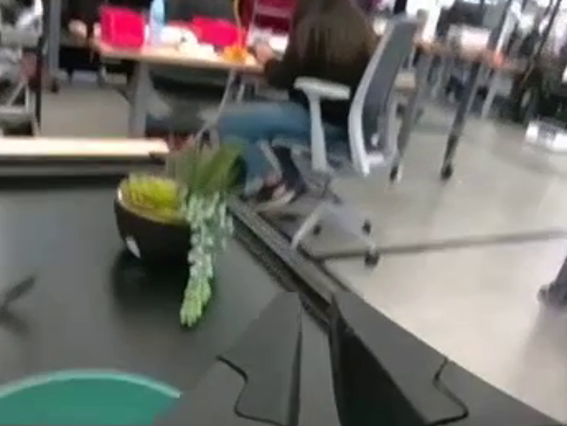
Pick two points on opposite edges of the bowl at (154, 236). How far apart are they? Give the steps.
Actual size ~ 7.9 cm
Edge pixels: (116, 214), (187, 256)
Size in pixels = sqrt((187 - 116)**2 + (256 - 214)**2) = 82 px
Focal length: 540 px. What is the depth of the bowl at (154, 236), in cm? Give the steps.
Depth = focal length * actual size / size in pixels = 540 * 7.9 / 82 = 52.0 cm
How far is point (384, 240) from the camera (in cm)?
270.8
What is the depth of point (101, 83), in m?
3.933
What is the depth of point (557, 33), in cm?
453.4
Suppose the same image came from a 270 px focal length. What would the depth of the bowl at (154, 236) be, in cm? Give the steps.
Depth = focal length * actual size / size in pixels = 270 * 7.9 / 82 = 26.0 cm
